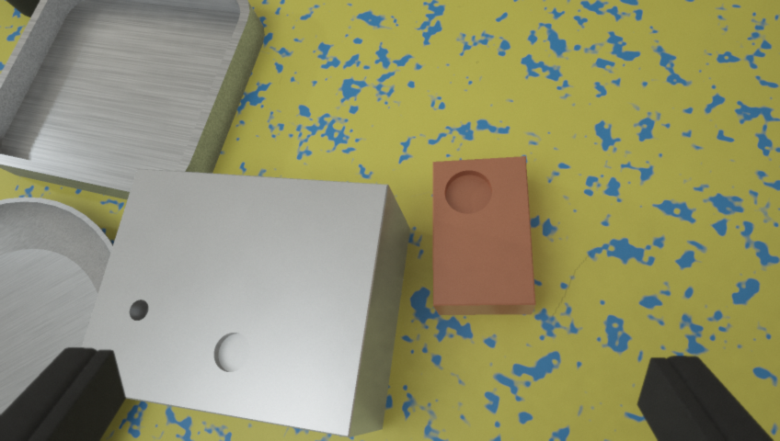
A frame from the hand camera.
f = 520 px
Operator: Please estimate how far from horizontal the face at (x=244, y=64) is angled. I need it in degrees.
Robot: 90
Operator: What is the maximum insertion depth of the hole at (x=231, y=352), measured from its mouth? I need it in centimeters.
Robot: 0.3
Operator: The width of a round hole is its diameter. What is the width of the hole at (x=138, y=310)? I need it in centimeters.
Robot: 0.8
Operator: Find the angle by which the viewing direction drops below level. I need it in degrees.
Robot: 68
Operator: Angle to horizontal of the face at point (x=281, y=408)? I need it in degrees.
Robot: 0
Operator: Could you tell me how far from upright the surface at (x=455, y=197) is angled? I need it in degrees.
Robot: 90
